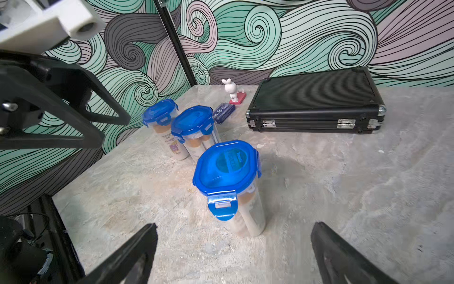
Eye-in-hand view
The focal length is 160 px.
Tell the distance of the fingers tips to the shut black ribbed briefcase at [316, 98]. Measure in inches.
15 in, roughly.
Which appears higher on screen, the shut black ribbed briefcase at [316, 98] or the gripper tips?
The shut black ribbed briefcase at [316, 98] is higher in the image.
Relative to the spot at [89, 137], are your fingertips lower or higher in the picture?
In the picture, the fingertips appear lower than the spot at [89, 137].
